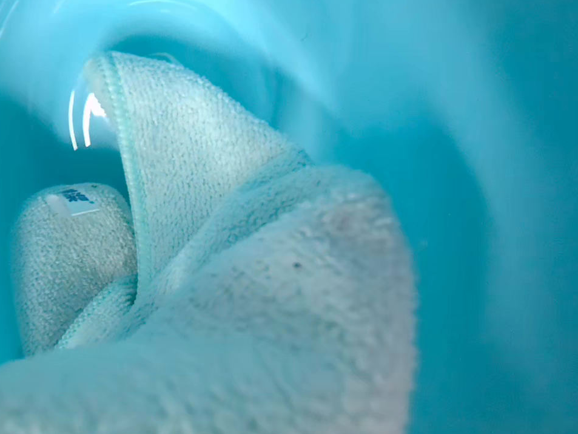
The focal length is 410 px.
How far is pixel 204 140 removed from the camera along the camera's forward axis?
142 millimetres

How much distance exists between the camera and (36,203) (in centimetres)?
14.6

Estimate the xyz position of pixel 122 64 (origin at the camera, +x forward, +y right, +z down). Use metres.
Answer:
(0.143, -0.061, -0.052)

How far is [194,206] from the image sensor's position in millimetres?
135

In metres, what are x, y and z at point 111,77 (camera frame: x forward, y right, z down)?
(0.141, -0.064, -0.047)

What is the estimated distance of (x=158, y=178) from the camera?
13.5 cm

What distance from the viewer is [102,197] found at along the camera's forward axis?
0.155m

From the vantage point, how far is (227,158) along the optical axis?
14.1cm

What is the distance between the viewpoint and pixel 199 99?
146 millimetres

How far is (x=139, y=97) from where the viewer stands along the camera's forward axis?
14.0 cm

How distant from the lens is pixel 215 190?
5.41 inches
